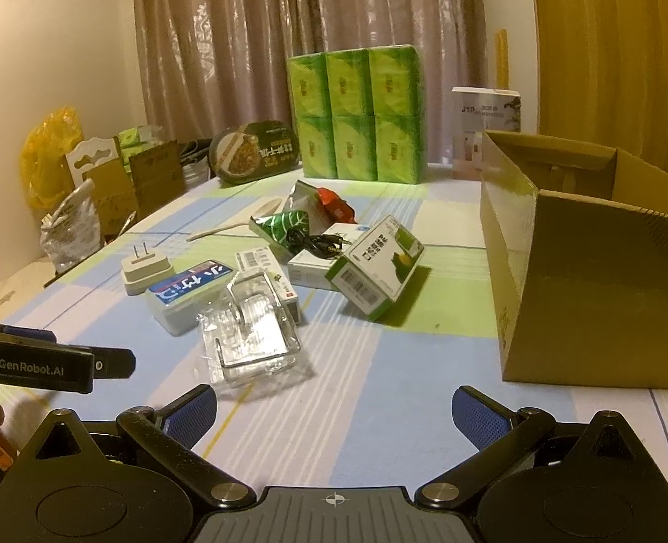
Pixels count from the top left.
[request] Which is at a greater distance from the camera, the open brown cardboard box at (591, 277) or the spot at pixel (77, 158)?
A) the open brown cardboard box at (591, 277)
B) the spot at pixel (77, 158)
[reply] B) the spot at pixel (77, 158)
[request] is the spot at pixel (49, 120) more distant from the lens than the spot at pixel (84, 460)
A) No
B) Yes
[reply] B) Yes
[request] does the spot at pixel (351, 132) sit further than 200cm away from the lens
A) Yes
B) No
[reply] B) No
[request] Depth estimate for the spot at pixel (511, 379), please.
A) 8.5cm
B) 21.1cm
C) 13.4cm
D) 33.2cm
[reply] B) 21.1cm
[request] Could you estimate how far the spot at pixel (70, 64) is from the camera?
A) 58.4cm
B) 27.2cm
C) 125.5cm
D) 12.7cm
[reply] C) 125.5cm
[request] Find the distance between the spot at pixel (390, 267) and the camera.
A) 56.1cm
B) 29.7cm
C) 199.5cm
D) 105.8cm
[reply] B) 29.7cm
